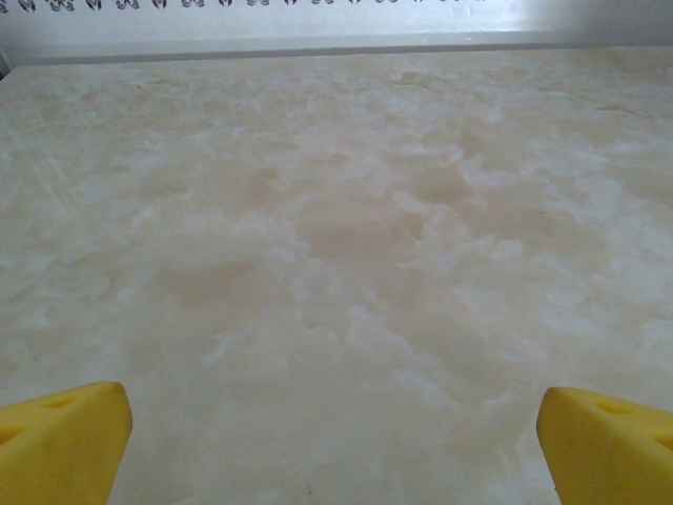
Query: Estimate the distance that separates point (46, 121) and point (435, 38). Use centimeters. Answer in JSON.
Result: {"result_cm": 35.4}
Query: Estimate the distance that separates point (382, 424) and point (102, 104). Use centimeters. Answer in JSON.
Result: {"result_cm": 32.7}
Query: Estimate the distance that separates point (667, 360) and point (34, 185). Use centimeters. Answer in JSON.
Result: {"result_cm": 35.5}
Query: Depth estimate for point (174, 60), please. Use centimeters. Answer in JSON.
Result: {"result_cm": 40.1}
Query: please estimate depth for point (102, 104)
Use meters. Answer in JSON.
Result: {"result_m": 0.332}
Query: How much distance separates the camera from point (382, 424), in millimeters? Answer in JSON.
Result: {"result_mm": 158}
